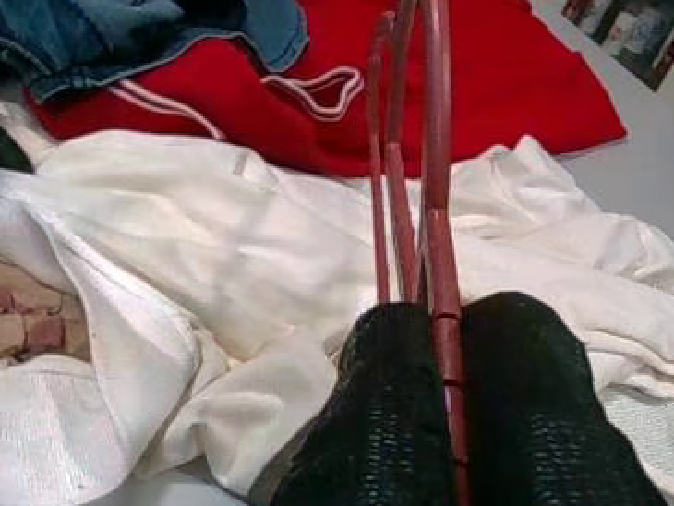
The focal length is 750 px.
Looking at this photo, would you say the surface at (412,469) is nearer to the camera than the surface at (152,468)?
=> yes
From where this photo was taken, how far away is the surface at (152,202)? [cm] Reply in plain English.
=> The surface at (152,202) sits about 33.4 cm away.
The surface at (427,281) is how far from the camera? [cm] Reply in plain English.
=> The depth is 9.8 cm.
Tell me how far into the scene the surface at (471,213) sits, measured from the camera. [cm] Reply in plain English.
=> The surface at (471,213) sits about 46.2 cm away.
What's the straight distance from the surface at (337,333) over to the surface at (4,287)? [cm] Reply in plain English.
=> Roughly 12.9 cm.
does the surface at (337,333) sit further than 10 cm away from the lens
=> yes
